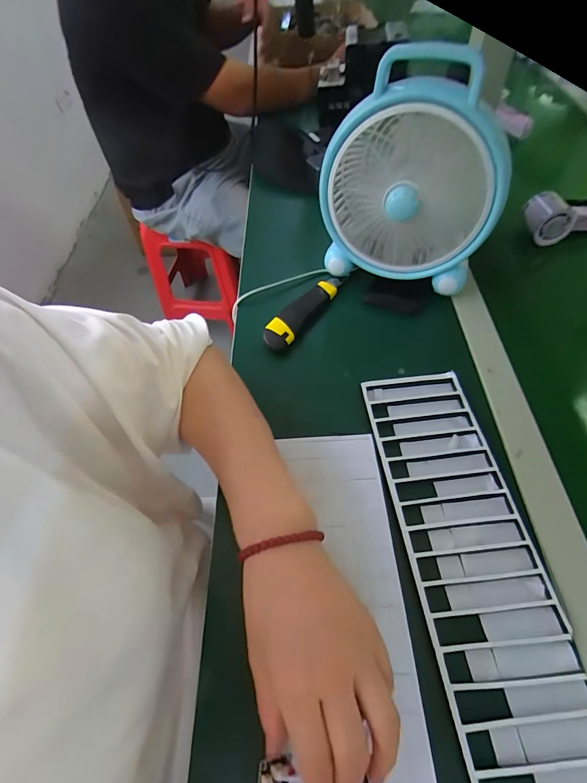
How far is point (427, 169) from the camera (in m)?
0.421
